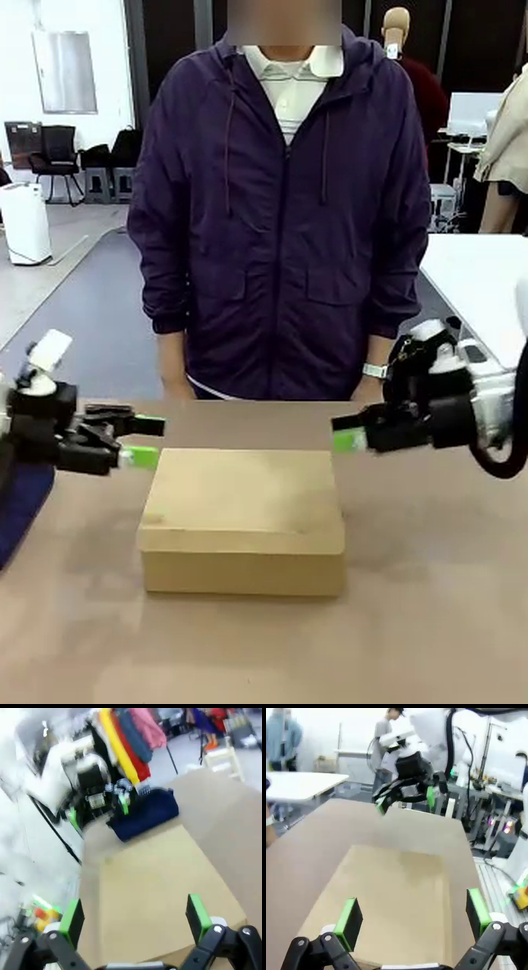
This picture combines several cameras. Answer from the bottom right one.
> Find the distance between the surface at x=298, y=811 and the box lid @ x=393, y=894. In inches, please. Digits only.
102.8
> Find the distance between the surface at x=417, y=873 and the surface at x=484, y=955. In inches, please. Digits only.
10.8
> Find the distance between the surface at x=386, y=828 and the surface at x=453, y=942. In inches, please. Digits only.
17.4
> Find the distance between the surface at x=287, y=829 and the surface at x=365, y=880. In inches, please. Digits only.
77.7
